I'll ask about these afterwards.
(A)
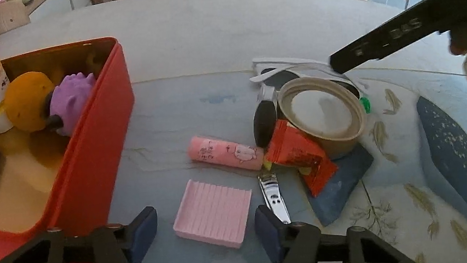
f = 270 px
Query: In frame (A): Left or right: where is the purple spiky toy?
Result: left
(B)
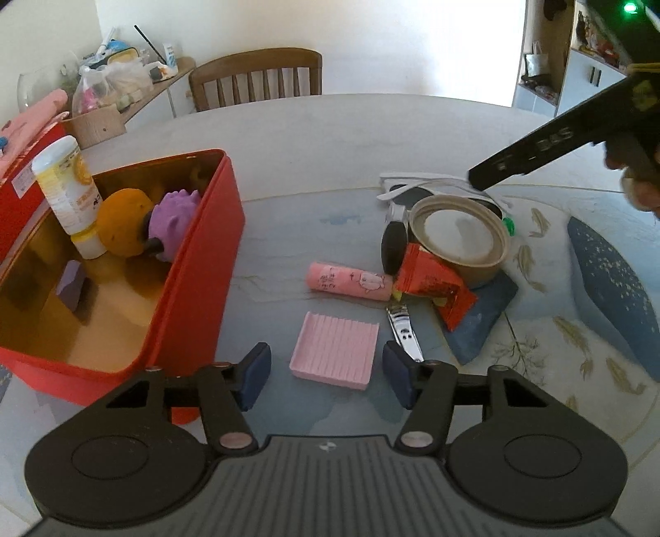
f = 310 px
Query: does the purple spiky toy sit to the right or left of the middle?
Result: left
